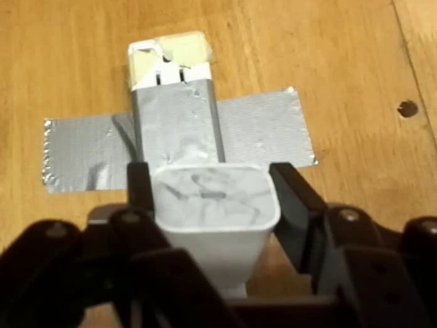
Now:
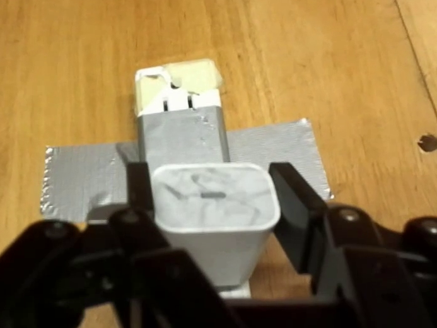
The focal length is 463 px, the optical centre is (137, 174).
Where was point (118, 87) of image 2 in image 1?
[111, 58]
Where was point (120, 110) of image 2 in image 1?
[114, 82]
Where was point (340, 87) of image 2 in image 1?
[326, 55]
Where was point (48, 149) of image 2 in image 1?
[46, 122]
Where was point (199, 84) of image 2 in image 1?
[190, 57]
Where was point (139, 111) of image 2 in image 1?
[132, 85]
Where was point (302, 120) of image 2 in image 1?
[289, 89]
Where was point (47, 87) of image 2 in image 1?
[42, 59]
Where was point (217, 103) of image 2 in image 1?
[207, 76]
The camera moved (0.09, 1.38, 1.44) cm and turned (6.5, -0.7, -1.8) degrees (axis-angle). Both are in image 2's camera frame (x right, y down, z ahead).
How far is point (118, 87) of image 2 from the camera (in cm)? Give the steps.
In image 1: (111, 58)
Lens distortion: small
Without the rotation = (111, 58) rotated by (-6.5, 0.7, 1.8) degrees = (120, 112)
Parallax in y = 112 - 87 = 25 px
Pixels from centre = 112 - 174 = -62 px
Depth = (focal length * move down - pixels from centre * move ahead) / parallax = (463 * 1.38 - (-62) * 1.44) / 25 = (638.94 - (-89.28)) / 25 = 728.22 / 25 = 29.1 cm
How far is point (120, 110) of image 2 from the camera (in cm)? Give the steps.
In image 1: (114, 82)
Lens distortion: small
Without the rotation = (114, 82) rotated by (-6.5, 0.7, 1.8) degrees = (122, 135)
Parallax in y = 135 - 110 = 25 px
Pixels from centre = 135 - 174 = -39 px
Depth = (focal length * move down - pixels from centre * move ahead) / parallax = (463 * 1.38 - (-39) * 1.44) / 25 = (638.94 - (-56.16)) / 25 = 695.1 / 25 = 27.8 cm
